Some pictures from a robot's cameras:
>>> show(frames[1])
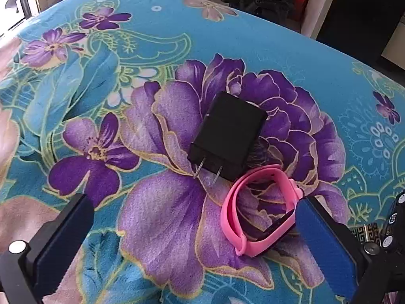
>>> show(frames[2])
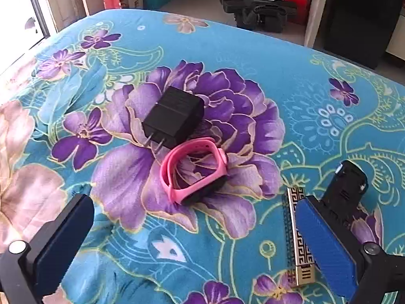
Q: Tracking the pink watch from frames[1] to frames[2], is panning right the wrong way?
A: Yes.
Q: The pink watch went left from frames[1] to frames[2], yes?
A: Yes.
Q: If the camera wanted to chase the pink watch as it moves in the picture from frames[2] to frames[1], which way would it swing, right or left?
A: Right.
